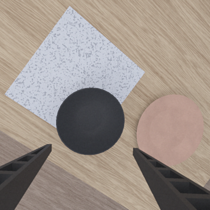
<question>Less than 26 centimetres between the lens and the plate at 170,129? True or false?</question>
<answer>False.</answer>
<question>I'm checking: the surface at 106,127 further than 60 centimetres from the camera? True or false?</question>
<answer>False.</answer>
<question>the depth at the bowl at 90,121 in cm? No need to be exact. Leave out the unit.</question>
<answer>41</answer>
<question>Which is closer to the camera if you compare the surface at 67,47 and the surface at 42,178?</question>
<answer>surface at 67,47</answer>
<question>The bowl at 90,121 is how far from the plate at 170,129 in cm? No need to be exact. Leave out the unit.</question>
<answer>27</answer>
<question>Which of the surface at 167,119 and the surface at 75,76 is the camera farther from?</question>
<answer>surface at 167,119</answer>
